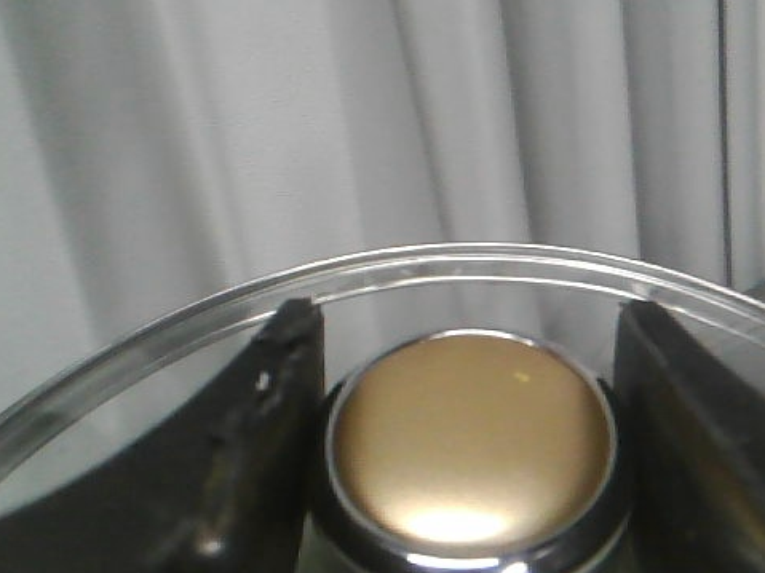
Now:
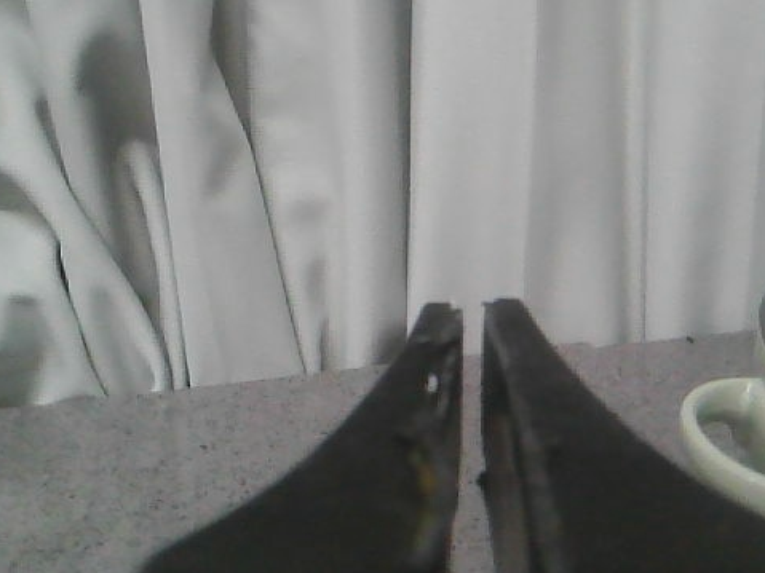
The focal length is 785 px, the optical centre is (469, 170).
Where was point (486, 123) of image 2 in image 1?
[31, 344]
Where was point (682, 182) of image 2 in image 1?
hidden
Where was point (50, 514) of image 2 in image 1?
out of view
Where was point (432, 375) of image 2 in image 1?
on the gripper
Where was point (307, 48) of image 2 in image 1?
out of view
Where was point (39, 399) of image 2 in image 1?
out of view
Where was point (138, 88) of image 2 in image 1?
out of view
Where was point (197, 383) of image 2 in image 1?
out of view
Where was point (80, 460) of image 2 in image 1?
out of view
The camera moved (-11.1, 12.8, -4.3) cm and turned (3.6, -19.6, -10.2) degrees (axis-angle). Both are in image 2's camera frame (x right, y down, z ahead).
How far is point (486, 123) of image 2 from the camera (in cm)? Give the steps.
In image 1: (31, 344)
Lens distortion: small
With the camera's turn undone = (31, 344) rotated by (-3.6, 19.6, 10.2) degrees = (308, 323)
Shift in y = 323 - 123 = 200 px
Pixels from centre = 323 - 170 = 153 px
Depth = (focal length * move down - pixels from centre * move ahead) / shift = (785 * 12.8 - 153 * (-4.3)) / 200 = (10048 - (-657.9)) / 200 = 10705.9 / 200 = 53.5 cm
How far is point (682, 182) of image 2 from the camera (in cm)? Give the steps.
In image 1: hidden, so can't triangulate
Estimated depth ≈ 58.0 cm
